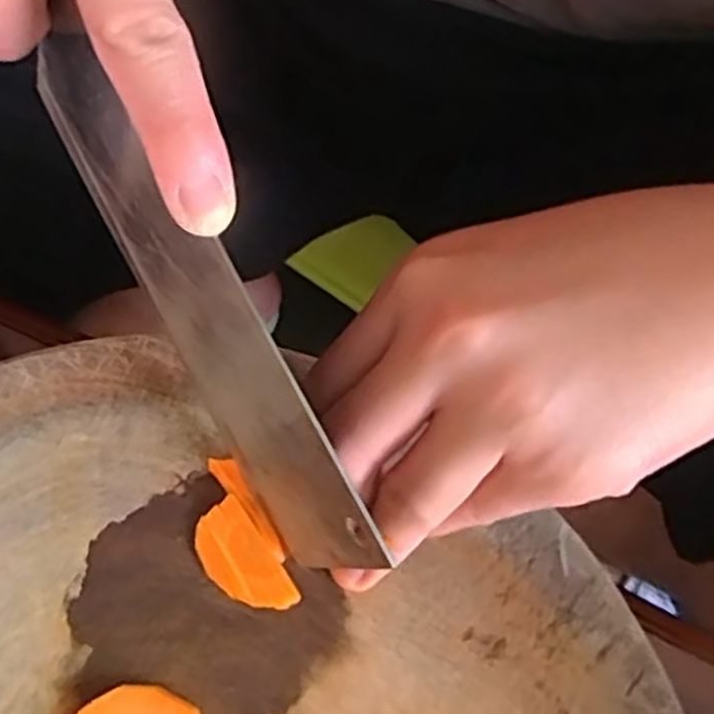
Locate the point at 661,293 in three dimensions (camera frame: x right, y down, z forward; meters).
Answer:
(0.069, -0.015, 0.188)

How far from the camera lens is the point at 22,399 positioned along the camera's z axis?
0.260 m

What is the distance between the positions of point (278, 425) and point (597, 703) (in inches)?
5.50

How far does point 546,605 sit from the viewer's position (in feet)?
0.858

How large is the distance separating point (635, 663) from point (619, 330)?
0.129 metres

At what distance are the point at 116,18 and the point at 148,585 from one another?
17.2 cm

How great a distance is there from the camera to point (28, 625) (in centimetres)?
24.4

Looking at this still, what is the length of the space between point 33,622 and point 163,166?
0.157 meters

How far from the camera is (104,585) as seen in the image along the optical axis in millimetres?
250

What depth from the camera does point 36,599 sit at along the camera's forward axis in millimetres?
246

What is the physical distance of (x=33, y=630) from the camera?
0.801 ft

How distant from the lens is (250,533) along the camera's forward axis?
0.254 m

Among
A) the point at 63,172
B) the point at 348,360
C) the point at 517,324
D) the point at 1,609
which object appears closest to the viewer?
the point at 517,324

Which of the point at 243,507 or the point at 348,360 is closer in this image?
the point at 348,360

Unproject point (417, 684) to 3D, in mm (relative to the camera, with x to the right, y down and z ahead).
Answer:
(18, 104, 253)

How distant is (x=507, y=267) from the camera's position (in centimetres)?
19.7

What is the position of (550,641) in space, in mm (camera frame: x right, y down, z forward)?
(61, 91, 259)

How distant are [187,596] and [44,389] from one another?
8.6 cm

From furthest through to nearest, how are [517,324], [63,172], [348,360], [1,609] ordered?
[63,172]
[1,609]
[348,360]
[517,324]

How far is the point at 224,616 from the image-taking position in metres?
0.250

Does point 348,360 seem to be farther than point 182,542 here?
No

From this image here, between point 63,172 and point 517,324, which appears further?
point 63,172

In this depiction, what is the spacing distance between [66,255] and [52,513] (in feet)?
0.593
